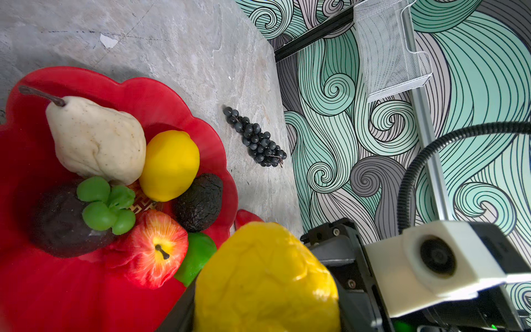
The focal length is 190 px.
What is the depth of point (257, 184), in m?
0.47
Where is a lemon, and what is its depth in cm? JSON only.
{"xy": [169, 165], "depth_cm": 20.9}
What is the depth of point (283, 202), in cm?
57.2
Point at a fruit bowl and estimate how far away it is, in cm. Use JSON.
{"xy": [160, 97], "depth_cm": 22.8}
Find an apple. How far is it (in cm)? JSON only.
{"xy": [155, 249], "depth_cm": 17.1}
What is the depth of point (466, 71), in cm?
52.8
